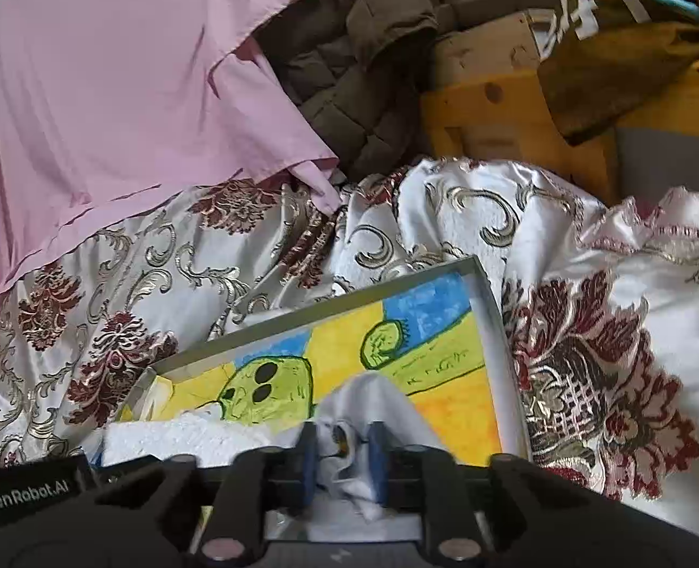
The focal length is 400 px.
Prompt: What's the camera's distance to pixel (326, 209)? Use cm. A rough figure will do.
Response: Somewhere near 59 cm.

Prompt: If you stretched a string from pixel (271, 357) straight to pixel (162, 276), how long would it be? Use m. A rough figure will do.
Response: Approximately 0.25 m.

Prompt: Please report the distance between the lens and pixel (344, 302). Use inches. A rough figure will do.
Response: The depth is 13 in.

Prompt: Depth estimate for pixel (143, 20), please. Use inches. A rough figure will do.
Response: I'd say 29 in.

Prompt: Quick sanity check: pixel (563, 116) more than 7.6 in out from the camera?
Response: yes

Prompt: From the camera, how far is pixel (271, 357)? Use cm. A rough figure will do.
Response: Roughly 35 cm.

